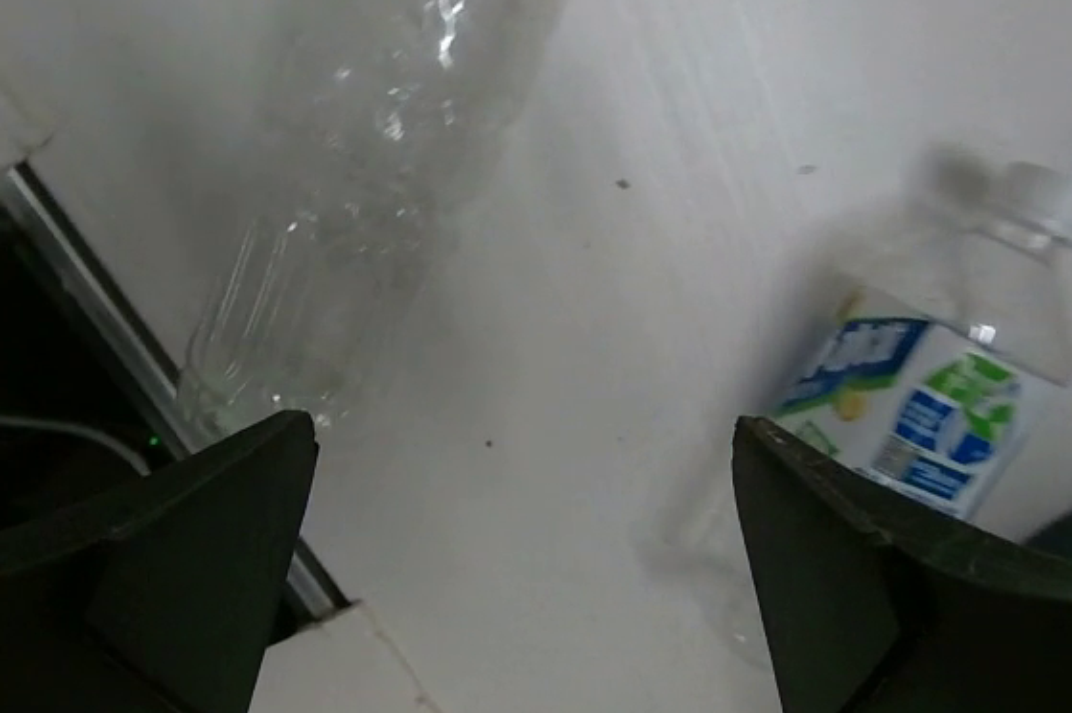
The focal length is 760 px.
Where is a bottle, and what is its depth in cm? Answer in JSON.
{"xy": [946, 357], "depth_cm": 23.1}
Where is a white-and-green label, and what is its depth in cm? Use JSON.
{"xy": [902, 399], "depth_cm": 23.8}
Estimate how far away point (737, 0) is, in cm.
24.4
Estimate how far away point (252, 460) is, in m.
0.12
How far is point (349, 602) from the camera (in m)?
0.32
